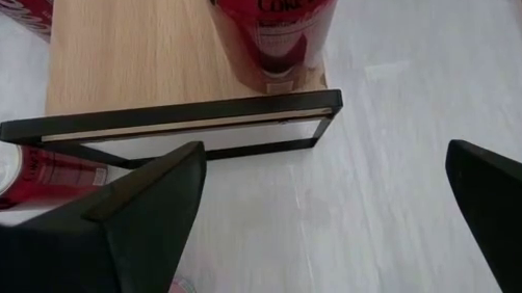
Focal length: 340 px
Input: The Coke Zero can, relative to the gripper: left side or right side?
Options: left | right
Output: left
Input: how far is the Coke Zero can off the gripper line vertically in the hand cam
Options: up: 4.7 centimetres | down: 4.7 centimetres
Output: up: 4.7 centimetres
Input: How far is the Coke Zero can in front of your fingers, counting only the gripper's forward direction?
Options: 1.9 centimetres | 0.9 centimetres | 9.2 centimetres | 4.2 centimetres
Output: 4.2 centimetres
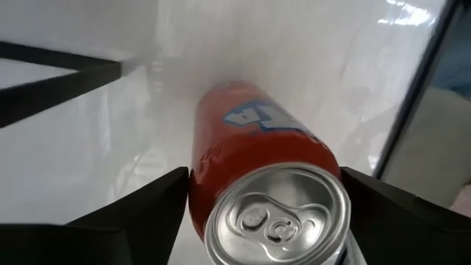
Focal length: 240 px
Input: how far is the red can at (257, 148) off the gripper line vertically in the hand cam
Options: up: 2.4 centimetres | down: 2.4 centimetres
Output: up: 2.4 centimetres
